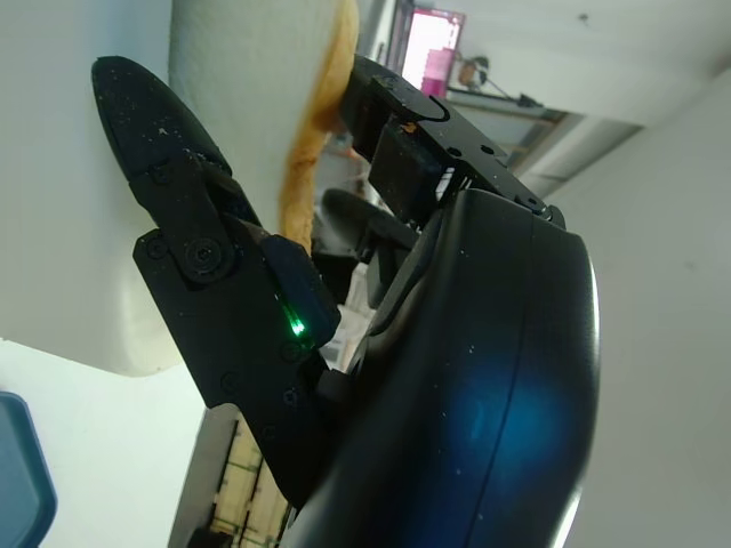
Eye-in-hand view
the point at x=588, y=112 or the point at x=651, y=258 nearer to camera
Reply in plain English.
=> Should be the point at x=651, y=258.
Where along the depth axis is the point at x=120, y=515, counting from the camera? Reply in plain English.
=> Roughly 0.37 m from the viewpoint.
Find out if the point at x=589, y=188 is farther than 1.6 m from the camera
Reply YES or NO.
=> YES
Compute the depth of the point at x=527, y=19 in camera coordinates. Reply in plain English.
=> 2.19 m from the camera.
Based on this photo, what's the distance between the point at x=627, y=50 and the point at x=588, y=112? Reply in plain English.
=> Somewhere around 0.49 m.
